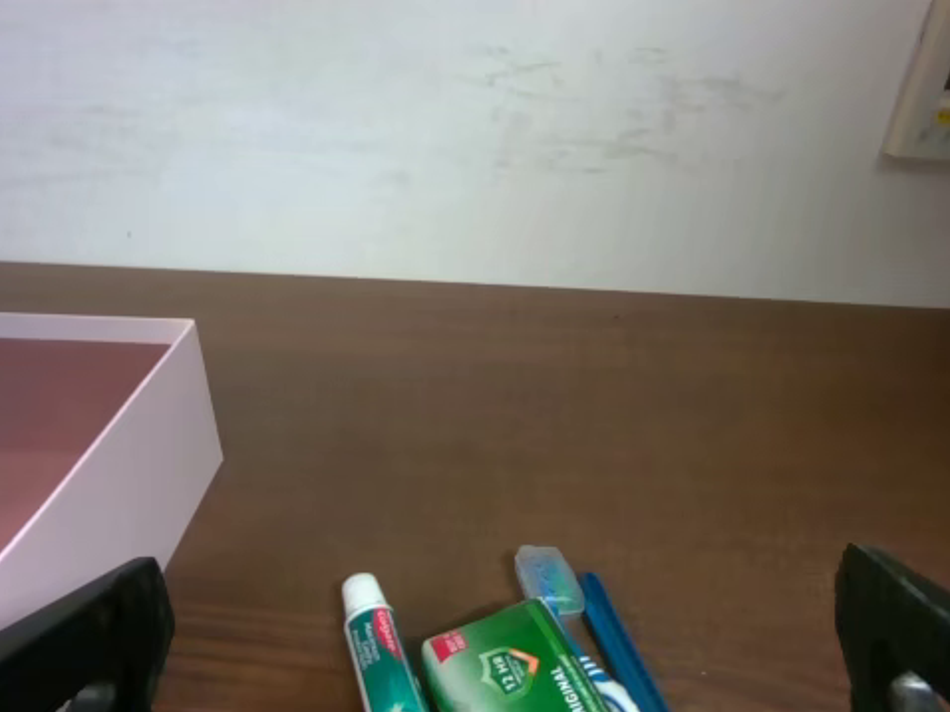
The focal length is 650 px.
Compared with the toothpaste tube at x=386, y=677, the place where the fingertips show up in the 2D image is higher.
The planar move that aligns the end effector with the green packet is 0.7 centimeters to the right and 13.4 centimeters down.
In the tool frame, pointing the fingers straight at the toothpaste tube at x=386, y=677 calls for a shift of 3.6 centimeters to the left and 14.2 centimeters down.
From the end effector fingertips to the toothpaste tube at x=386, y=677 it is 17.7 centimeters.
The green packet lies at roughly 24.1 centimeters from the camera.
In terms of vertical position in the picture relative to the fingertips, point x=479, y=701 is further down.
